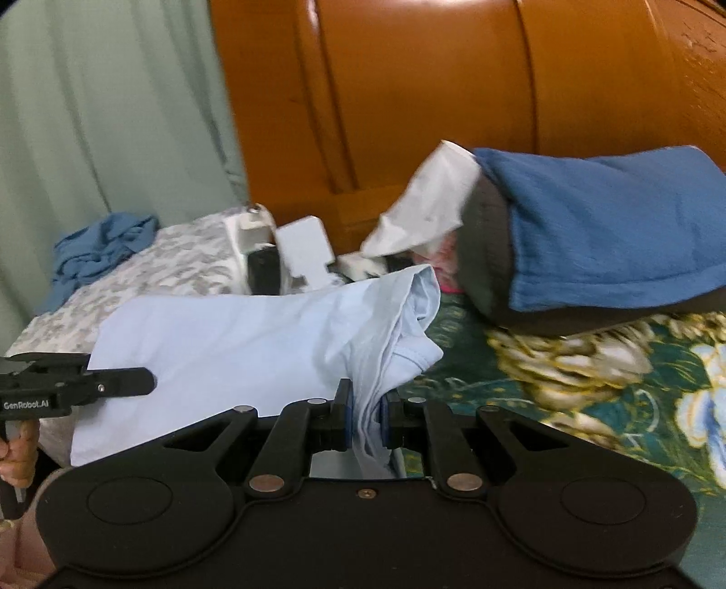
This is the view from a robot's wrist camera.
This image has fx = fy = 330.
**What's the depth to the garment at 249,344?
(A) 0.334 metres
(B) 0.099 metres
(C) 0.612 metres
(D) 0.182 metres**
D

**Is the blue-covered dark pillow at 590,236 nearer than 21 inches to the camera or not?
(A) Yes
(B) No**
A

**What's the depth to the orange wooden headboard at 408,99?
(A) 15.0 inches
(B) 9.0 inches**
A

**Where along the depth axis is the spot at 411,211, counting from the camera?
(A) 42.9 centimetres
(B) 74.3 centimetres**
A

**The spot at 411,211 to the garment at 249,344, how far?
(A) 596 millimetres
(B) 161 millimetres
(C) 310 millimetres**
C

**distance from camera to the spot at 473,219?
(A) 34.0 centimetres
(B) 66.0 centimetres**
A

